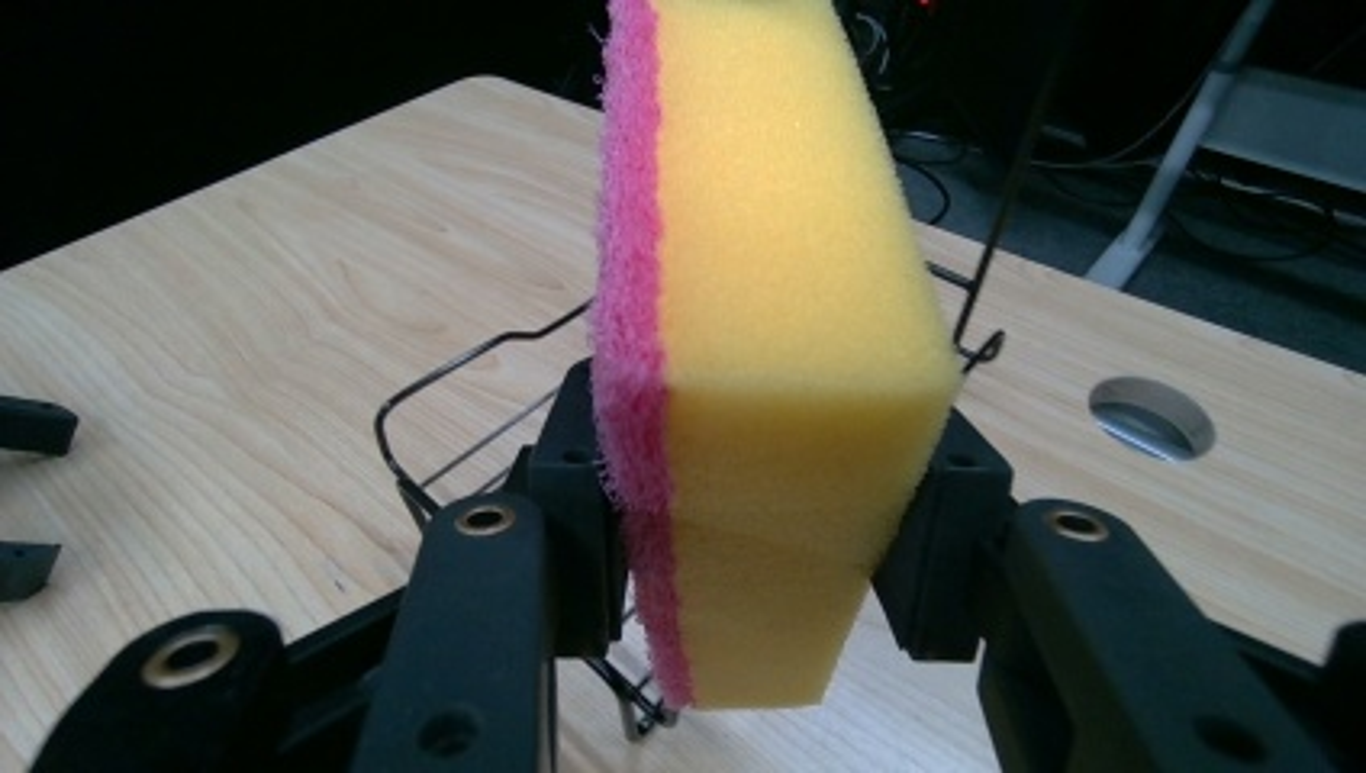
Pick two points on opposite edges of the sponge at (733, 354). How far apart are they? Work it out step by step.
True span: about 2.5 cm
Opposite edges: (594, 354), (955, 354)
Span in pixels = 955 - 594 = 361 px
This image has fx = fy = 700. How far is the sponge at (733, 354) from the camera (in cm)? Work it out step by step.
Depth = focal length * true span / span in pixels = 700 * 2.5 / 361 = 4.8 cm
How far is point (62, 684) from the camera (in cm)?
23.5
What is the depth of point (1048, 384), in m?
0.32
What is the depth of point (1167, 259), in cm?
152.1
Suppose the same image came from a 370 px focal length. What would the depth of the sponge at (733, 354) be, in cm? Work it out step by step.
Depth = focal length * true span / span in pixels = 370 * 2.5 / 361 = 2.6 cm
